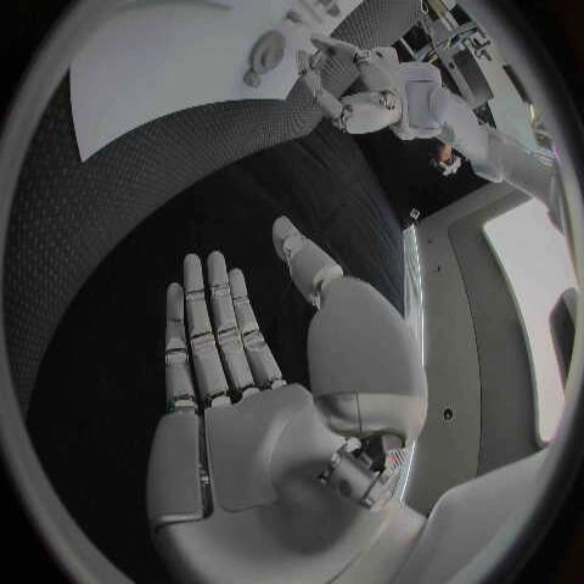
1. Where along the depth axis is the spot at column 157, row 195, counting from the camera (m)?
Approximately 0.203 m.
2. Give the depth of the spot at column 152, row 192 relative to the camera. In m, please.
Approximately 0.188 m.
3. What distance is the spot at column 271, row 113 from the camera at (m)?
Approximately 0.302 m.
